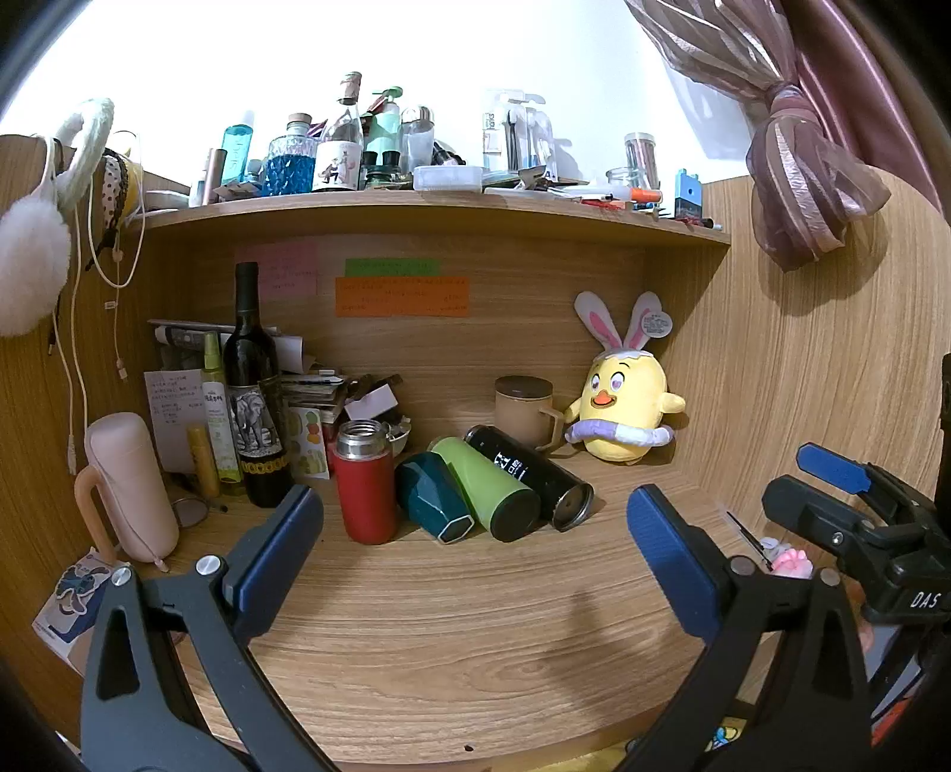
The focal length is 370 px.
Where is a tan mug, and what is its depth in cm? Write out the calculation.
Location: (526, 416)
Edges: (494, 412), (561, 413)
Size in pixels = √((561 − 494)² + (413 − 412)²) = 67 px
Actual size ≈ 10.2 cm
Distance from the camera = focal length × actual size / size in pixels = 370 × 10.2 / 67 = 56.3 cm
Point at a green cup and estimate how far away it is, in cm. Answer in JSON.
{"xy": [506, 508], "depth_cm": 36.0}
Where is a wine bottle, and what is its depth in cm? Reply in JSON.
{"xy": [252, 373], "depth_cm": 35.1}
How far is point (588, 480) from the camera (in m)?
0.509
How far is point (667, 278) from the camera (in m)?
0.535
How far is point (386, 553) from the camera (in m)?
0.347
